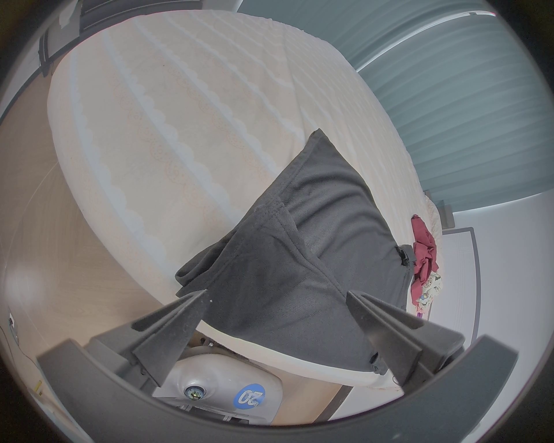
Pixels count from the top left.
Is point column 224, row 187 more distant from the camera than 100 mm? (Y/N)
Y.

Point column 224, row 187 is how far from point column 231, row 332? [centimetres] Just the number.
14.8

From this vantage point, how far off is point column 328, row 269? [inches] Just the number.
7.7

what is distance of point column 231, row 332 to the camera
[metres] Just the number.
0.125

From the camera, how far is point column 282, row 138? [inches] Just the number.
7.8

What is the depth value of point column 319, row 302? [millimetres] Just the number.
175

